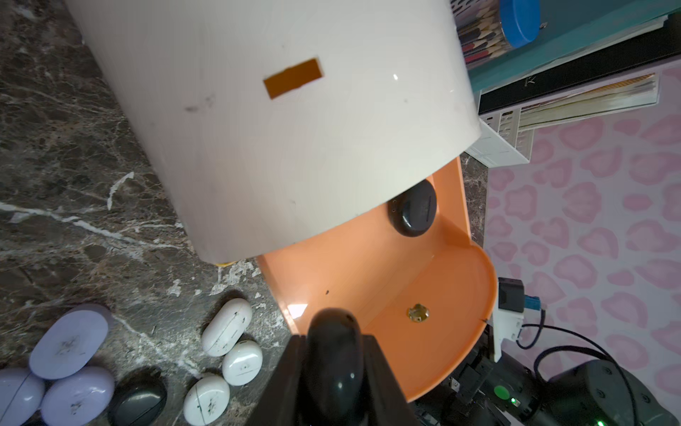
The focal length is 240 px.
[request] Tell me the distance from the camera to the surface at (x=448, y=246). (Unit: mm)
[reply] The depth is 243 mm.
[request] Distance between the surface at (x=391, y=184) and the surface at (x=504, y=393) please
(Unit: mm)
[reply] The distance is about 332 mm.
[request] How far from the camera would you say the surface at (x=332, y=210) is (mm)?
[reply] I'd say 99 mm.
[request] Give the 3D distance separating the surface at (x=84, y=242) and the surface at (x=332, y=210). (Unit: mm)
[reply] Straight line: 281 mm.
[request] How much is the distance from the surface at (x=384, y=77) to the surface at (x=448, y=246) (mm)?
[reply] roughly 194 mm
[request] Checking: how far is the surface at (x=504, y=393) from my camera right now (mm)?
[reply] Depth: 283 mm.
